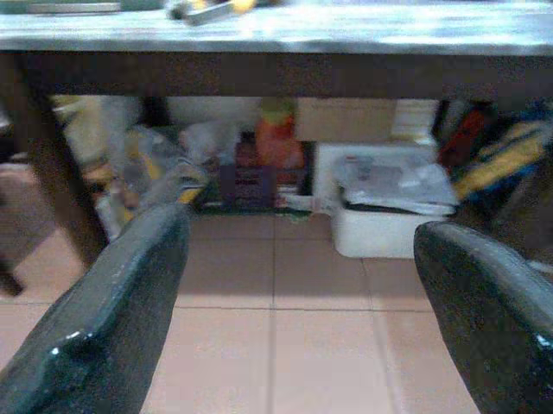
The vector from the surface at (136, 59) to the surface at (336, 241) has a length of 780 mm.
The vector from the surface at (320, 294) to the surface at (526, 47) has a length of 739 mm.
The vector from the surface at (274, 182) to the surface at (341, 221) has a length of 299 mm.
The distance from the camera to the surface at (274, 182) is 1213 mm.
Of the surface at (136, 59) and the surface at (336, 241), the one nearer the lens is the surface at (136, 59).
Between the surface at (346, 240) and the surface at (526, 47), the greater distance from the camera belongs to the surface at (346, 240).
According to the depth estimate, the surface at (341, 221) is 1031 mm from the camera.
